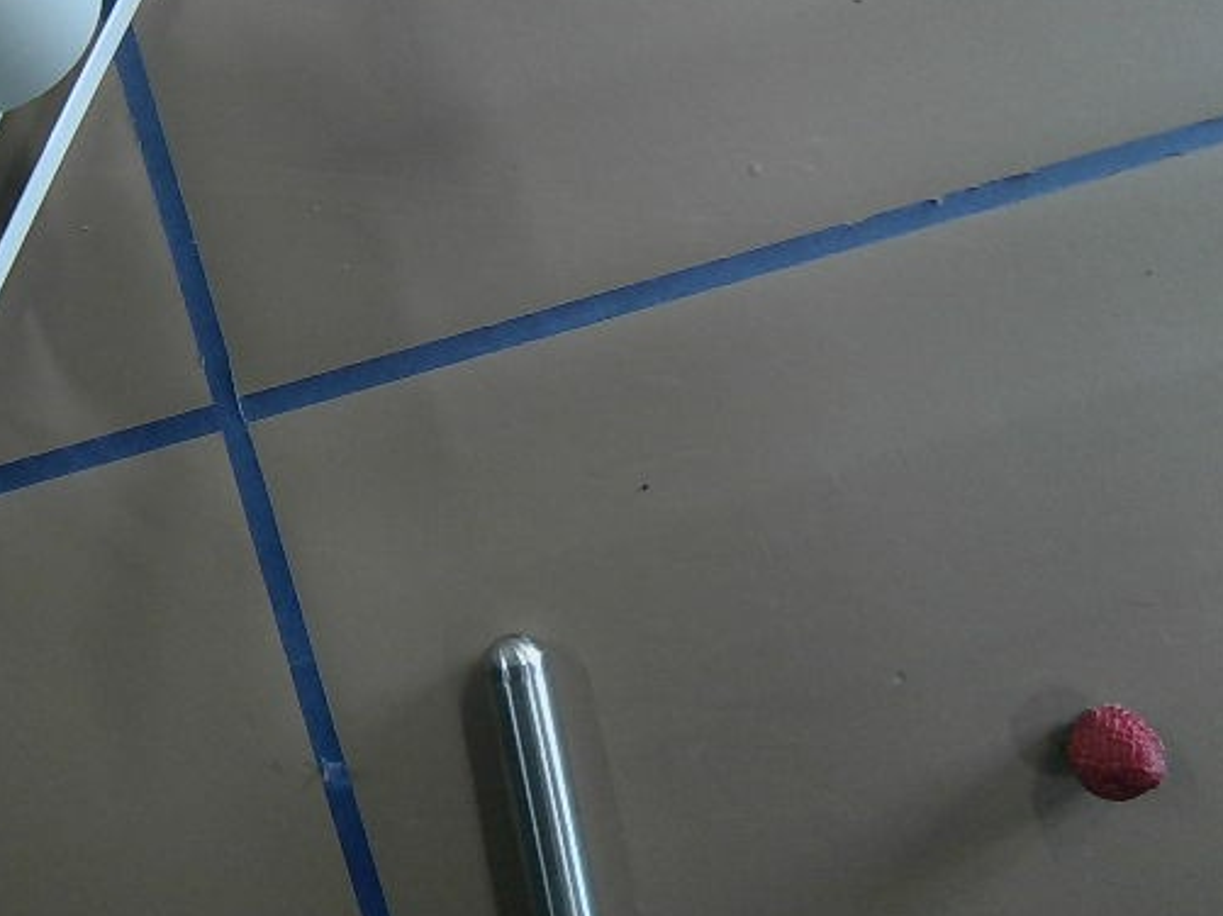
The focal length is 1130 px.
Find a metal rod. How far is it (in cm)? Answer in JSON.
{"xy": [515, 661], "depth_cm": 39.3}
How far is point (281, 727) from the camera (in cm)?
40.7
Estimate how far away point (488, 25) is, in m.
0.41
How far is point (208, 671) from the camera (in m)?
0.41
